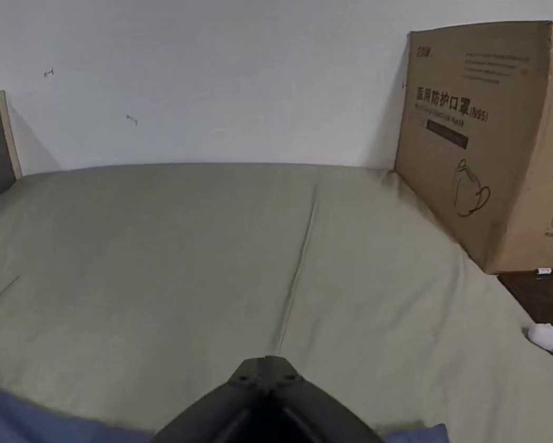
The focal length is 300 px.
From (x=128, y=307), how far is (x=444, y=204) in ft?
2.42

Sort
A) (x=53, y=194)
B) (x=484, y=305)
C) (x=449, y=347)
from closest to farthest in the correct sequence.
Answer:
1. (x=449, y=347)
2. (x=484, y=305)
3. (x=53, y=194)

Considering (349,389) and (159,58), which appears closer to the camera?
(349,389)

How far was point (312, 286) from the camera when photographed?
0.46 m

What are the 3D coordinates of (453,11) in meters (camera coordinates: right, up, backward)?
(0.617, 0.730, -0.755)

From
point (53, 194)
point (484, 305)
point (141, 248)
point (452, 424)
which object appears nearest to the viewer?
point (452, 424)

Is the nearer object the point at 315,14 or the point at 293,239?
the point at 293,239

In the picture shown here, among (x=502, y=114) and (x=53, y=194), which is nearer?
(x=502, y=114)

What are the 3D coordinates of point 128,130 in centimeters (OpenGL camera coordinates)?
(-51.5, 32.7, -94.3)

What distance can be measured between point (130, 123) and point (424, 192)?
0.98 metres

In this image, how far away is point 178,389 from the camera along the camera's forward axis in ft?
0.94

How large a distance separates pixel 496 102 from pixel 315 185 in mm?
514

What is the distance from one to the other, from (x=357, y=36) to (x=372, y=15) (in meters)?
0.10

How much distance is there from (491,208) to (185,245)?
24.16 inches

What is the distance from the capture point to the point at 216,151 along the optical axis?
996 millimetres

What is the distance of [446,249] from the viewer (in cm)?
57.7

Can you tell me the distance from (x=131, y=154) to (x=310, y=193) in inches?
26.10

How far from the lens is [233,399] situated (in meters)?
0.08

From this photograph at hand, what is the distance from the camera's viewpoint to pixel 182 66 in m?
0.85

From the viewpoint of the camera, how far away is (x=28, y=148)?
932 millimetres

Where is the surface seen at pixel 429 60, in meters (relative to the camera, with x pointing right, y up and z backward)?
(0.451, 0.474, -0.728)

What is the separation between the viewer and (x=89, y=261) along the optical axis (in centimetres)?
48.0

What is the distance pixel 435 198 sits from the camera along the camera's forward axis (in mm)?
740
